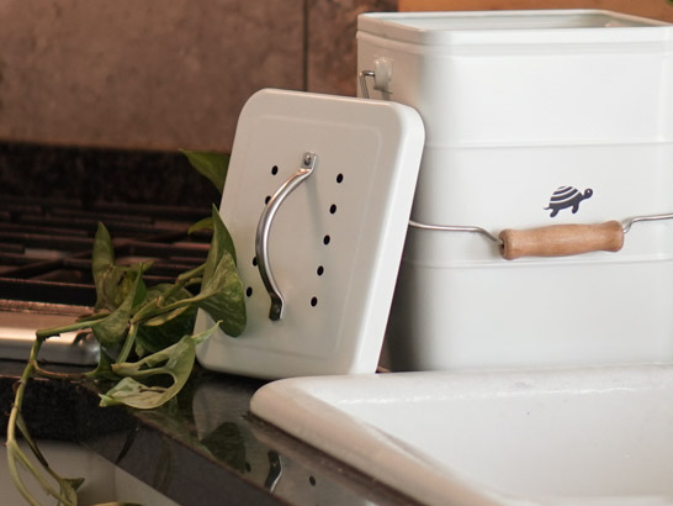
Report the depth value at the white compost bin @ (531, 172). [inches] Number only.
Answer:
52.6
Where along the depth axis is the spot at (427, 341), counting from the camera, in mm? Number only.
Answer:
1330
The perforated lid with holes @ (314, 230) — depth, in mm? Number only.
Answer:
1333
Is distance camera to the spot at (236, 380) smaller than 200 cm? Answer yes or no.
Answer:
yes
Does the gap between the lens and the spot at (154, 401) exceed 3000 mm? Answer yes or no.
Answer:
no
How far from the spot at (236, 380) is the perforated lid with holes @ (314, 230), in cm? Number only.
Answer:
12.2
